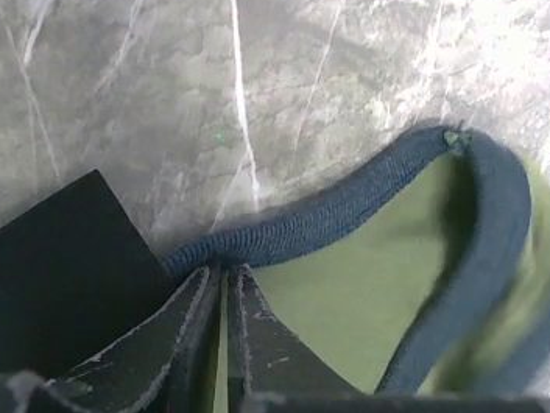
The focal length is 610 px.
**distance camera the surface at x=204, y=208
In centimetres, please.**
15 cm

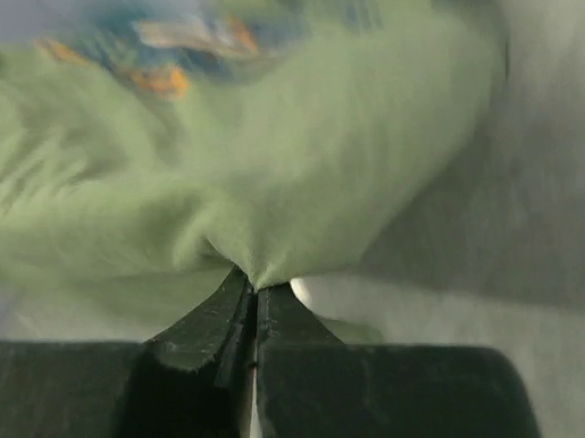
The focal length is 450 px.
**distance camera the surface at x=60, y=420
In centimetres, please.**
3 cm

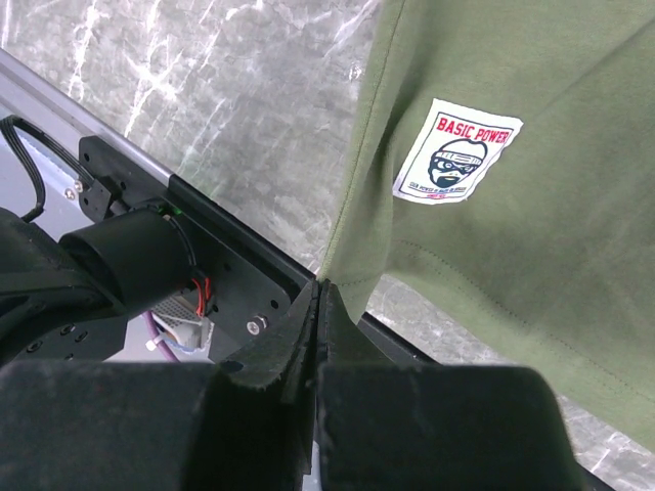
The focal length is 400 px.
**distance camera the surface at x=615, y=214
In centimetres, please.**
15 cm

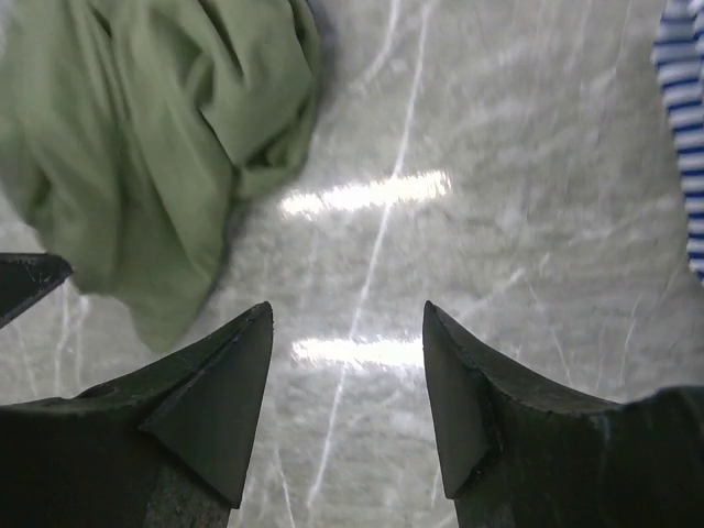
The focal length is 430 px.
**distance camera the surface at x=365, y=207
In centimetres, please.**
27 cm

